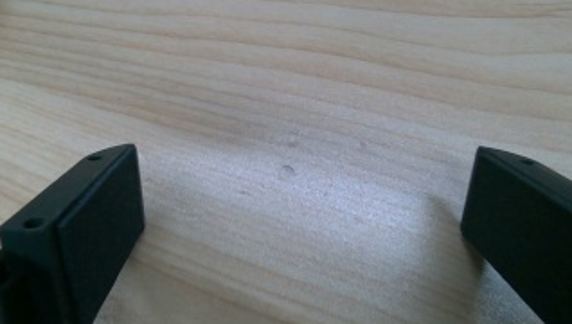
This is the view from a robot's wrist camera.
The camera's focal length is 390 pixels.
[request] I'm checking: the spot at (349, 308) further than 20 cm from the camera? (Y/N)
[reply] N
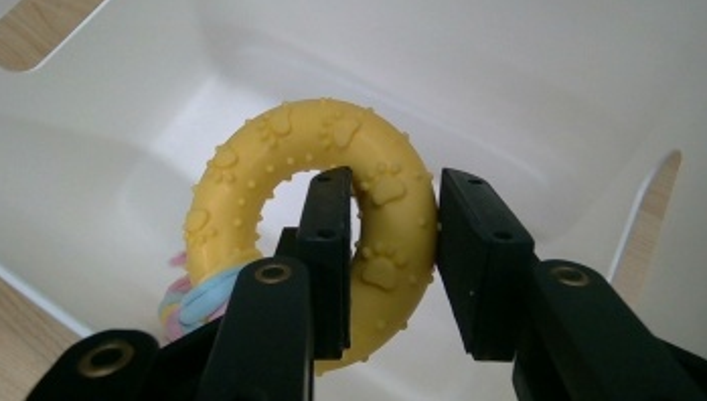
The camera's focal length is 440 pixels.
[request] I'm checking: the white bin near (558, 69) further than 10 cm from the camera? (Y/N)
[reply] Y
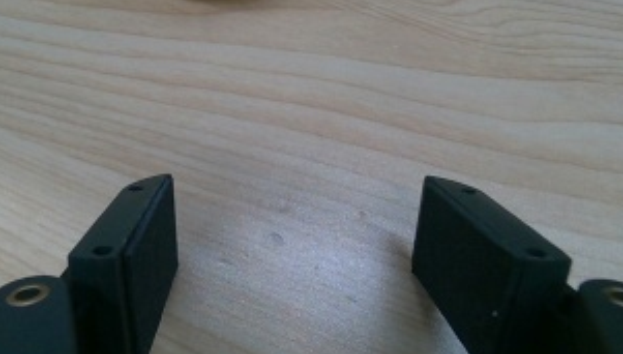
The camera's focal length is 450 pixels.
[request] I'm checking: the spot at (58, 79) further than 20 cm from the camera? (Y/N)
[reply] N
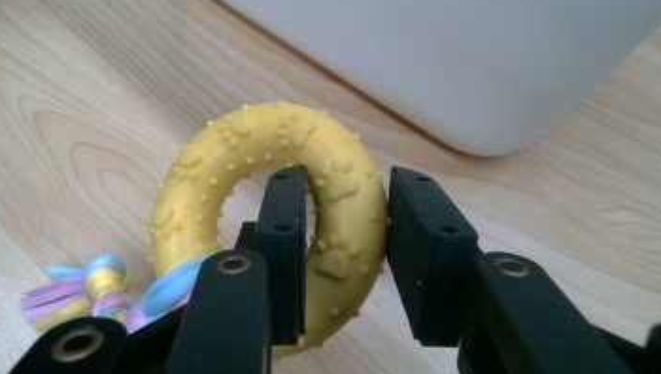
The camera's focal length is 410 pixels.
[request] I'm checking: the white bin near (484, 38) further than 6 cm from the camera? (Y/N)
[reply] Y
